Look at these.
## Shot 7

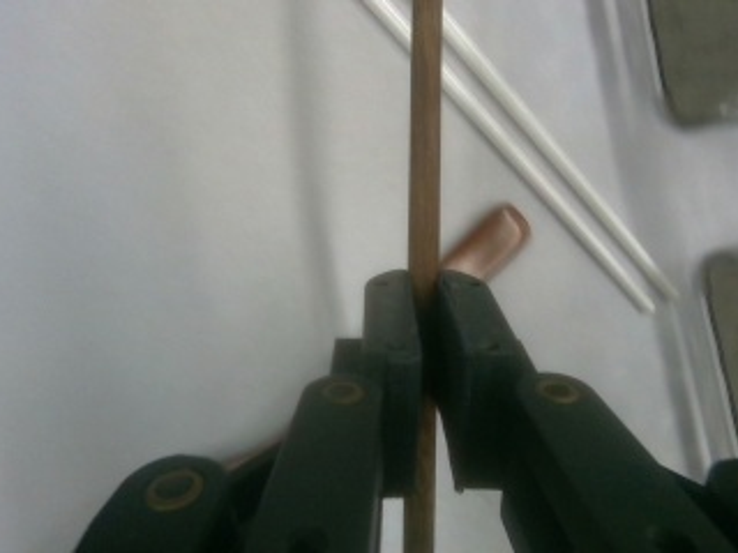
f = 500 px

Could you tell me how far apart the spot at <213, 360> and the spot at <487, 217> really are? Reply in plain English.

About 9.8 centimeters.

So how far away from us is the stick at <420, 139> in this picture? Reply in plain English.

Approximately 8.5 centimeters.

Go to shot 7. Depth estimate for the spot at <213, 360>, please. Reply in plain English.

I'd estimate 15.4 centimeters.

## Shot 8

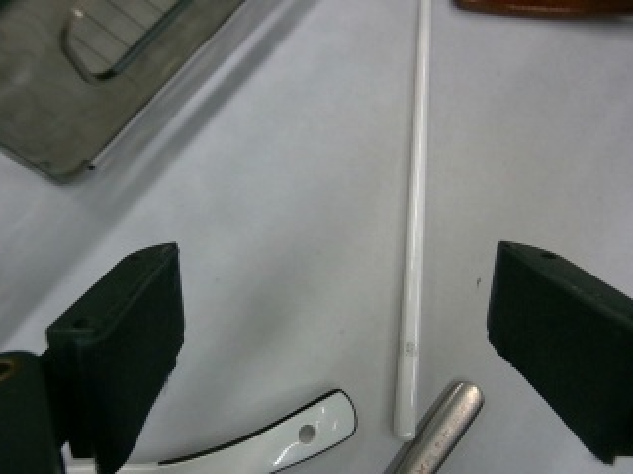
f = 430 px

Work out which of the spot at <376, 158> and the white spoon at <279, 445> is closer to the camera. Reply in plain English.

It's the white spoon at <279, 445>.

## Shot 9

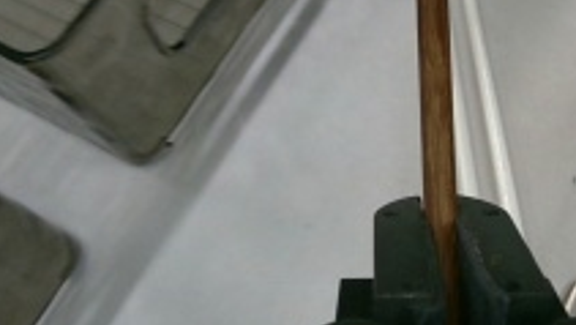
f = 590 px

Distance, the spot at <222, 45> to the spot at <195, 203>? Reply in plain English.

Approximately 6.5 centimeters.

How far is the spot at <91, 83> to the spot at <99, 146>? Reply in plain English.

I get 5.5 centimeters.

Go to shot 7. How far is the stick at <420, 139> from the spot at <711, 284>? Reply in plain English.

About 14.6 centimeters.

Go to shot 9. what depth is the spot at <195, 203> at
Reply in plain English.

Around 23.4 centimeters.

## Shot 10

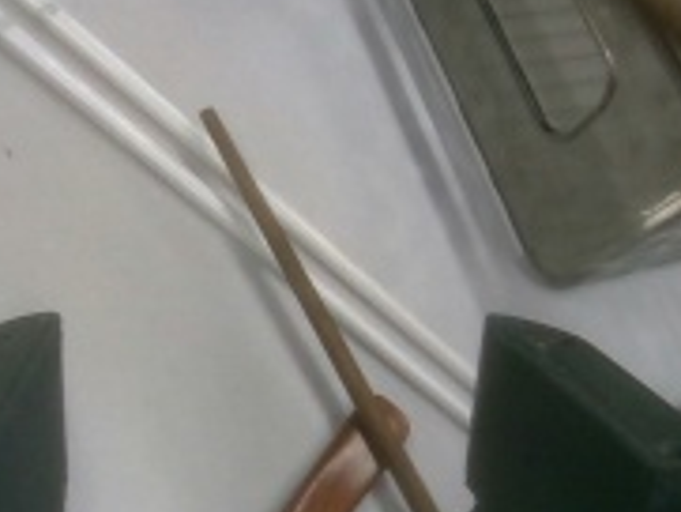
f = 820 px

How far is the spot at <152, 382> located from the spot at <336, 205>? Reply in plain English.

Roughly 8.2 centimeters.

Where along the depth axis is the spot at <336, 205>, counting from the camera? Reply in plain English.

It's roughly 25.6 centimeters from the lens.

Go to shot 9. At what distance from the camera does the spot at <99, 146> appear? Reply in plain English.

About 24.5 centimeters from the camera.

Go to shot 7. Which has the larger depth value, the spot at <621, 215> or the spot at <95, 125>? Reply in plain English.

The spot at <621, 215> is further.

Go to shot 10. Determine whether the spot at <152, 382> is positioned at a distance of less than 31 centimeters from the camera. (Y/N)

Y

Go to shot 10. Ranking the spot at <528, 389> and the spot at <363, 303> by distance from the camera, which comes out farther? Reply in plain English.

The spot at <363, 303>.

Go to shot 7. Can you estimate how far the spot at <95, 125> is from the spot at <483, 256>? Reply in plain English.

I get 12.6 centimeters.

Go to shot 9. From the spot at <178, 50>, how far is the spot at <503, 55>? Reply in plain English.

Somewhere around 12.8 centimeters.

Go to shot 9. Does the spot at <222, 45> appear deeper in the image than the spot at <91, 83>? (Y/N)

Y

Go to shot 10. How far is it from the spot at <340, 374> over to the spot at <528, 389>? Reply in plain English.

Around 13.5 centimeters.

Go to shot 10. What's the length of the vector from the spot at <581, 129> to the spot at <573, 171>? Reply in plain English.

roughly 1.2 centimeters

